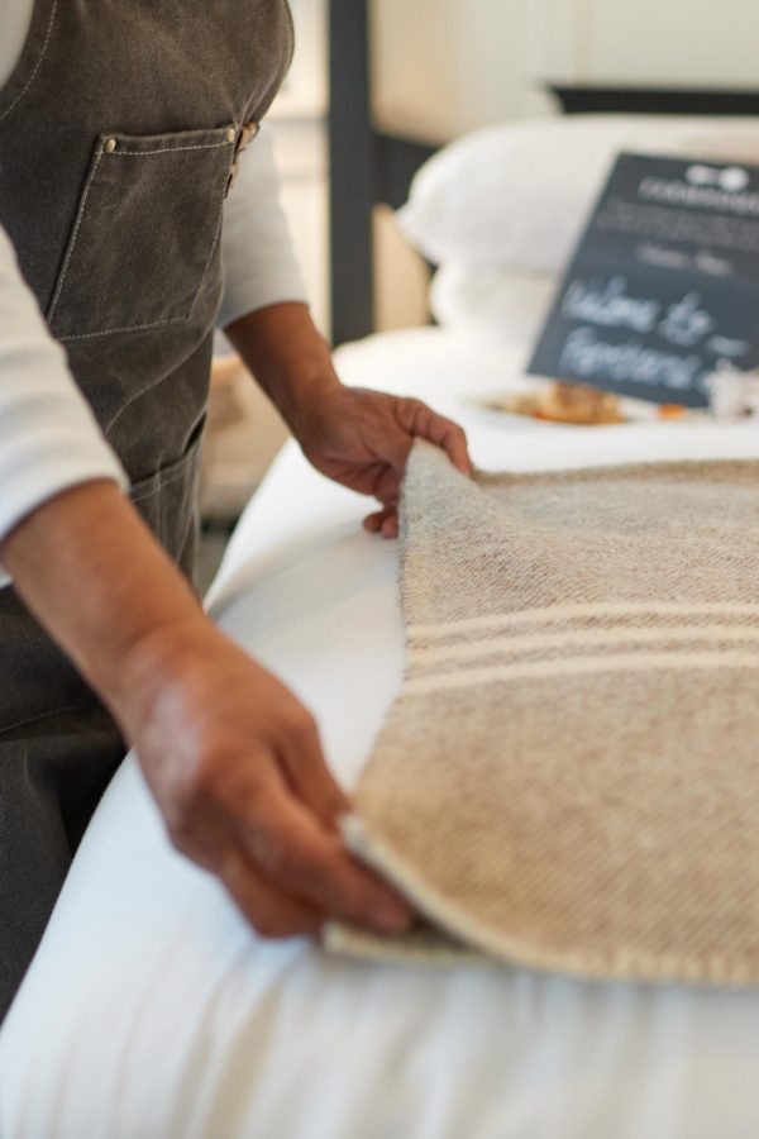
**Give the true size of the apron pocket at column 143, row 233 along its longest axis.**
Approx. 17 centimetres

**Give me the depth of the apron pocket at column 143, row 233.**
Approx. 165 centimetres

